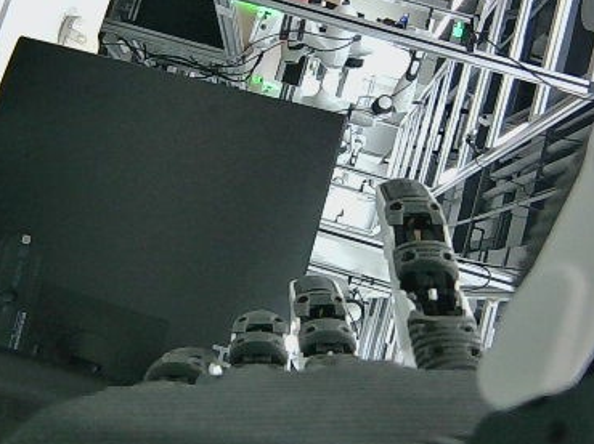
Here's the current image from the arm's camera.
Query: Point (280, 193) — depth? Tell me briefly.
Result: 63.4 centimetres.
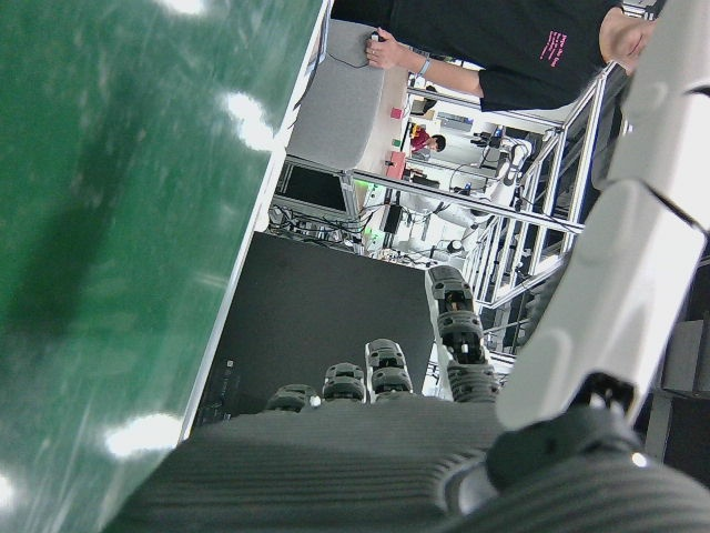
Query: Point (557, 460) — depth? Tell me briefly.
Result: 6.9 centimetres.
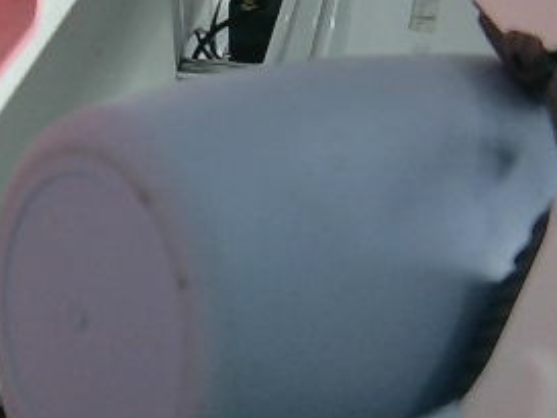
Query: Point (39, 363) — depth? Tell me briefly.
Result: 12.3 centimetres.
